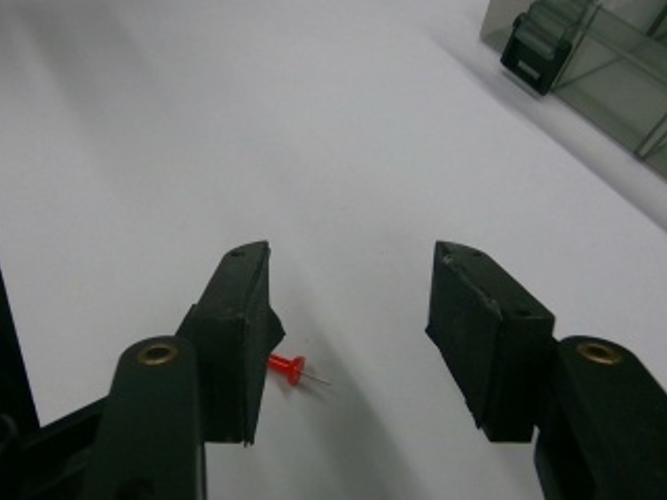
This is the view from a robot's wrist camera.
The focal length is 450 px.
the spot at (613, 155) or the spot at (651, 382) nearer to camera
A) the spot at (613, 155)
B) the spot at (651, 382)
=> B) the spot at (651, 382)
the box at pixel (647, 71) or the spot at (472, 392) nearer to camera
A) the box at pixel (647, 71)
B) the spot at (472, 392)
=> B) the spot at (472, 392)
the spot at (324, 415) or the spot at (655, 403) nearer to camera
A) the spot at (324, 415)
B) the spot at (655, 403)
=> B) the spot at (655, 403)
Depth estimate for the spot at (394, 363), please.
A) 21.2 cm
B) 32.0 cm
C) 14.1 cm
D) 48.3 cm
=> C) 14.1 cm
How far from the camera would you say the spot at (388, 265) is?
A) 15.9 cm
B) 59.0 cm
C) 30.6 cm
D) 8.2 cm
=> A) 15.9 cm
